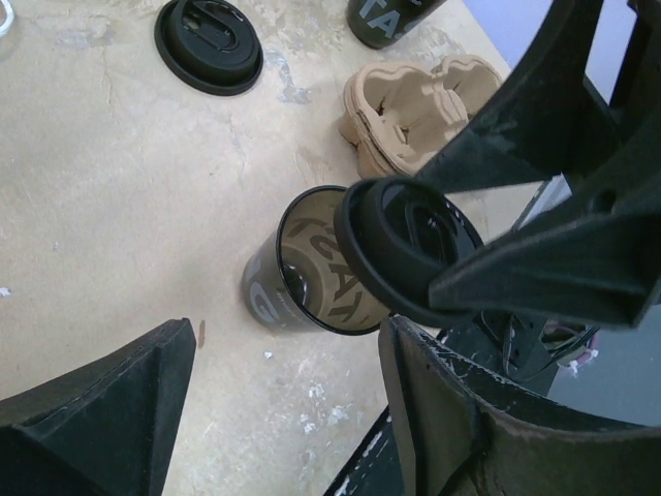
How far is pixel column 320, row 264 from pixel column 261, row 442? In cm, please. Answer in a sentence. Answer: The 3D distance between pixel column 320, row 264 and pixel column 261, row 442 comes to 13.0cm.
Tell me the distance from the viewpoint to pixel column 632, row 289. In cm, please. Answer in a sentence. Answer: Relative to the camera, pixel column 632, row 289 sits at a depth of 16.5cm.
How far is pixel column 261, row 442 from me, looking through this camera? In cm, please. Answer in a sentence. Answer: In this image, the depth of pixel column 261, row 442 is roughly 29.1cm.
